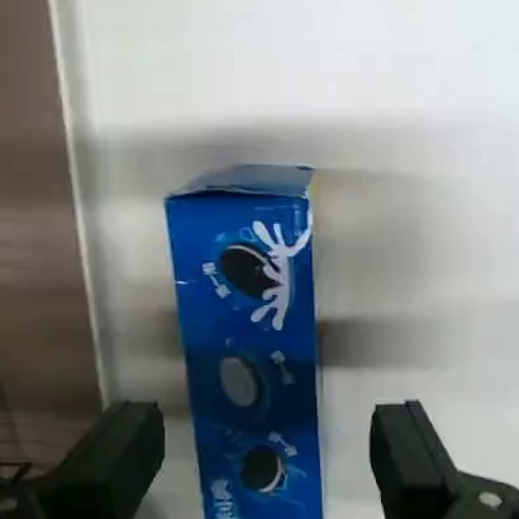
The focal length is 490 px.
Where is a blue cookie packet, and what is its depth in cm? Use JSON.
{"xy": [251, 355], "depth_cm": 18.6}
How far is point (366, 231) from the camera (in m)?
0.229
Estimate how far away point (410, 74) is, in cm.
20.6
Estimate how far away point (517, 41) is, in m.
0.198
